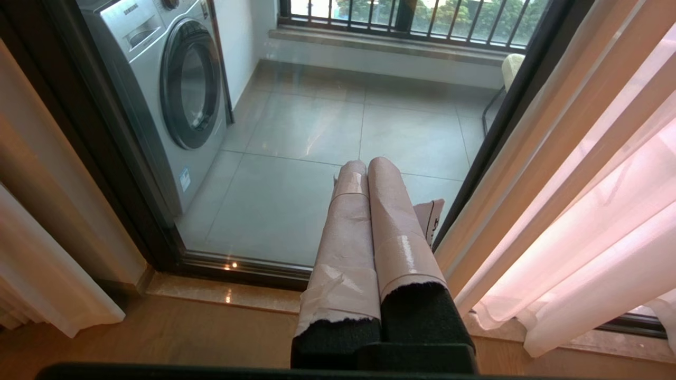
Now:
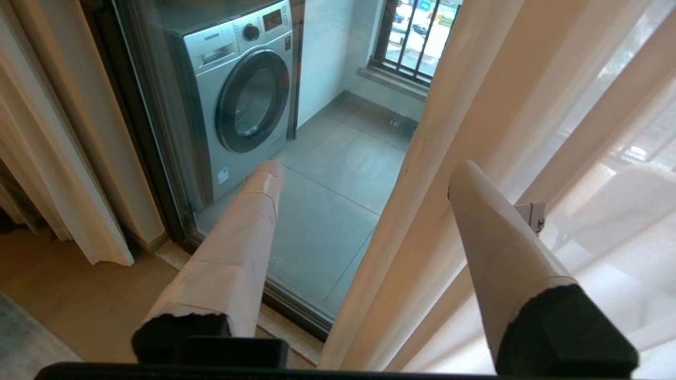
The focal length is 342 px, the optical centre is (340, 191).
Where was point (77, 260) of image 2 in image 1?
[53, 341]
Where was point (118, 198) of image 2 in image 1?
[81, 245]
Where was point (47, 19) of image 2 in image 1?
out of view
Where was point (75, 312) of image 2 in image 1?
out of view
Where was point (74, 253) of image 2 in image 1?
[45, 335]
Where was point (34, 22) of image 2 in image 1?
out of view
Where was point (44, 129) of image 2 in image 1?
out of view
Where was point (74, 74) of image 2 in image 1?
out of view
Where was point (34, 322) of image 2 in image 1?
out of view
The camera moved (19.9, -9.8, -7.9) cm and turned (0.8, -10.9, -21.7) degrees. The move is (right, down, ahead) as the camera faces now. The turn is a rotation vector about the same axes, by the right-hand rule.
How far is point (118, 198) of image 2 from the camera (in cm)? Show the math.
Match in image 1: (81, 245)
Lens distortion: small
Corrected for the turn = (81, 245) rotated by (-0.8, 10.9, 21.7) degrees = (168, 166)
Shift in x = 168 − 118 = 50 px
Pixels from centre = 168 − 340 = -172 px
Depth = (focal length × move right − pixels from centre × move ahead) / shift = (342 × 19.9 − (-172) × (-7.9)) / 50 = (6805.8 − 1358.8) / 50 = 5447 / 50 = 108.9 cm
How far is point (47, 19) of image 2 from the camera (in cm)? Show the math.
Match in image 1: out of view, so can't triangulate
Estimated depth ≈ 76.7 cm
